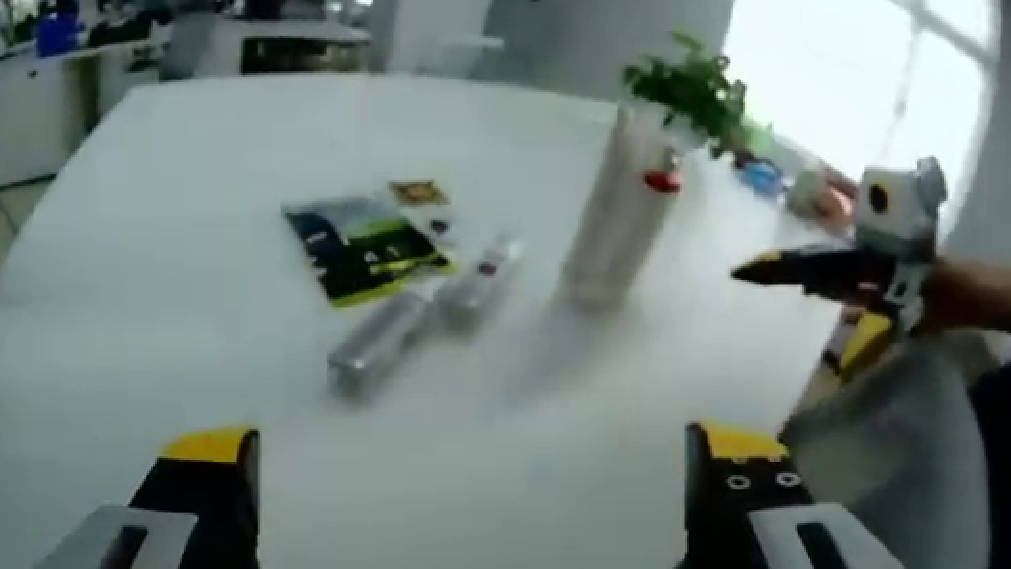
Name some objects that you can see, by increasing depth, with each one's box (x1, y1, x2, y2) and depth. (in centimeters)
clear plastic bottle: [437, 234, 521, 330], 29.9 cm
green potted plant: [622, 33, 747, 155], 85.4 cm

